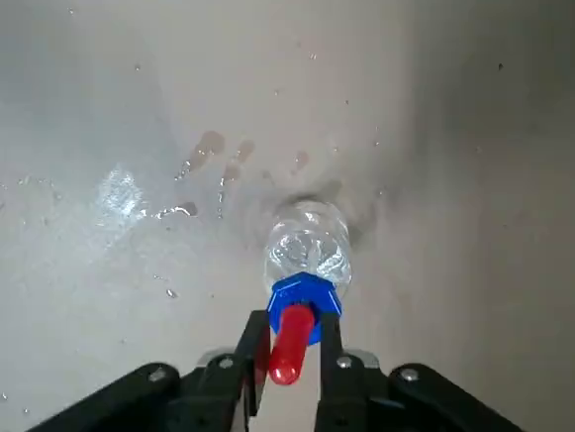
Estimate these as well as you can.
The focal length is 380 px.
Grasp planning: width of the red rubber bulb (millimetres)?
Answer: 13 millimeters.
